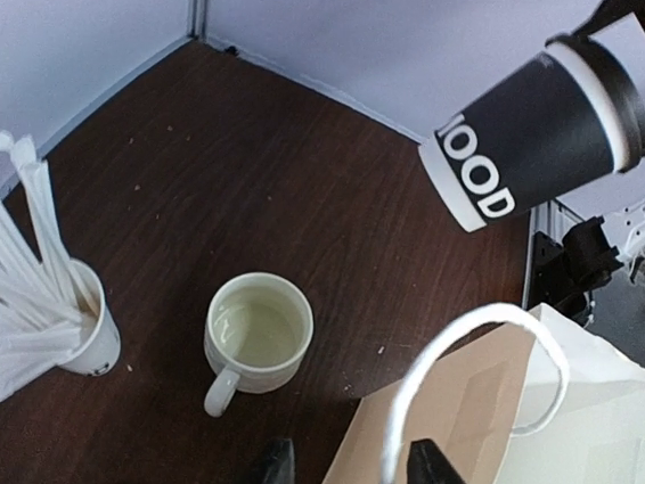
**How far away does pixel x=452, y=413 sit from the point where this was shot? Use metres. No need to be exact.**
That's 0.18 metres.

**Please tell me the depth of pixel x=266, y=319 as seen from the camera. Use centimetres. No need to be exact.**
That's 39 centimetres.

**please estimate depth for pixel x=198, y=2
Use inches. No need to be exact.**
Pixel x=198, y=2 sits about 24 inches away.

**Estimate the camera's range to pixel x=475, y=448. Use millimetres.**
I'd say 142 millimetres.

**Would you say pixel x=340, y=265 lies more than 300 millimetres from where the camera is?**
Yes.

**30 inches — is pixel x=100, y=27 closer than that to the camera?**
Yes.

